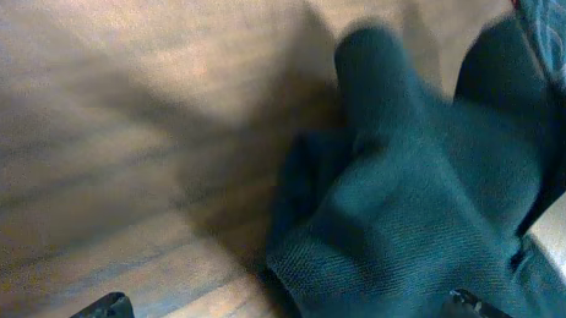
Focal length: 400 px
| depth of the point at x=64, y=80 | 11.5 centimeters. |
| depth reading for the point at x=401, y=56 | 15.2 centimeters. |
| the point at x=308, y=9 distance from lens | 18.7 centimeters. |
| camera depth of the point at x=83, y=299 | 10.7 centimeters. |
